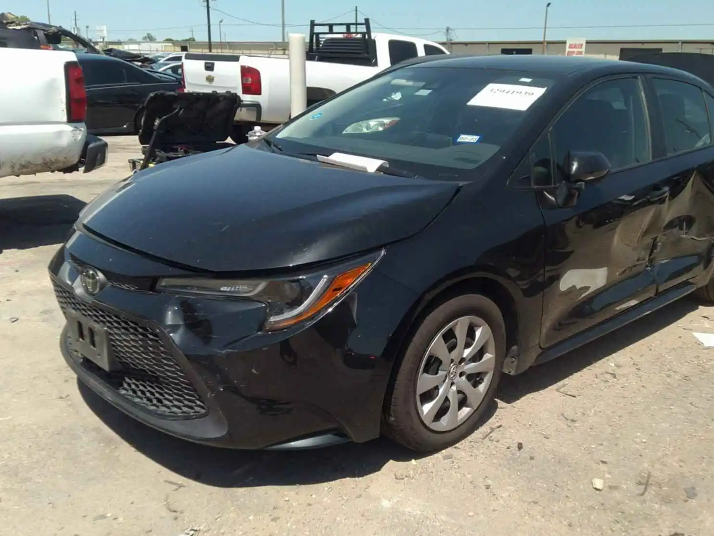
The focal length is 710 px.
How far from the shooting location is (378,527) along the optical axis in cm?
265

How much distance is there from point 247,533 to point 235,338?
2.42 ft

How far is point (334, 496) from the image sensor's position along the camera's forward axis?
111 inches

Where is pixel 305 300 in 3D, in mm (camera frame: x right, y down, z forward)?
(-184, 119, 2561)

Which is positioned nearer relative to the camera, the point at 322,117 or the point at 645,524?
the point at 645,524

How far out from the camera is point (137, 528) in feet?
8.62

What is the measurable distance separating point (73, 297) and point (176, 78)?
12034mm

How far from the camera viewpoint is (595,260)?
11.7 feet

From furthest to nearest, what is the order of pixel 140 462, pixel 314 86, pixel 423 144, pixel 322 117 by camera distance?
pixel 314 86 → pixel 322 117 → pixel 423 144 → pixel 140 462

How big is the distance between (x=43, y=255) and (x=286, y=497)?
3.91 metres

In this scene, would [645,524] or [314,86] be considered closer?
[645,524]

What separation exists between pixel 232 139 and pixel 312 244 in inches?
355

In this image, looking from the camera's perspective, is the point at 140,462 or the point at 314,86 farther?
the point at 314,86

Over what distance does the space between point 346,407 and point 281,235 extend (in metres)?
0.70

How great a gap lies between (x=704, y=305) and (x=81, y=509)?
4482 mm

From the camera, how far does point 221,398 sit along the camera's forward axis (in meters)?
2.56

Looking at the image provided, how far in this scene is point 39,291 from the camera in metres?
5.02

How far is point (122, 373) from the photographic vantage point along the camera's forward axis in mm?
2862

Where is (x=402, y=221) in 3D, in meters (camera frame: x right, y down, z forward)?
(0.18, -0.19, 2.81)

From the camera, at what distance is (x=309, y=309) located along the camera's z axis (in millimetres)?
2553

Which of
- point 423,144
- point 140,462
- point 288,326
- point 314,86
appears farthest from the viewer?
point 314,86

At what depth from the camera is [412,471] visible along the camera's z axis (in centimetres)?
300

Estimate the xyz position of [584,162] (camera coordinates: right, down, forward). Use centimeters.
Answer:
(105, -49, 323)
